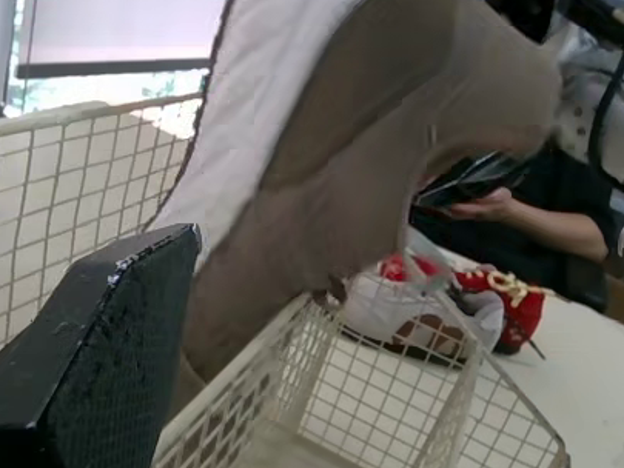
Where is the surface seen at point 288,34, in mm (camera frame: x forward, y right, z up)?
(223, -8, 74)

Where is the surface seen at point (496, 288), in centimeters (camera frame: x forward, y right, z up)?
(60.6, 18.7, -5.6)

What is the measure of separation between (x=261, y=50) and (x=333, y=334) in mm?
212

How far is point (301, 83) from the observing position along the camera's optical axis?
220 millimetres

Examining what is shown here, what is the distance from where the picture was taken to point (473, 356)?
1.026 ft

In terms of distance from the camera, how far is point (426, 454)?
1.217 feet

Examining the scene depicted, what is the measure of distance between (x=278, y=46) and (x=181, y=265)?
0.149m

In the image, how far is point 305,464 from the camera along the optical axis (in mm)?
402

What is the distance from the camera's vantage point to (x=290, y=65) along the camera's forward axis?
222 mm

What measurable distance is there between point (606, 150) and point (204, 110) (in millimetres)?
231

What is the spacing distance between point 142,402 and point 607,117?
0.324m

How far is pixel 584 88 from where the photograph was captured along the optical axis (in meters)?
0.329

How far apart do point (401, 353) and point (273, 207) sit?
35.5 centimetres

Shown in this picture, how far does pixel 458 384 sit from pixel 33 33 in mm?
917

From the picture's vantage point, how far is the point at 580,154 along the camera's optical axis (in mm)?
348

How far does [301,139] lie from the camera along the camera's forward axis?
0.225m

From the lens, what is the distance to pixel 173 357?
0.305 feet

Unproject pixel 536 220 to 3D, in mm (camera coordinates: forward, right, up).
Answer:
(1067, 405, 22)
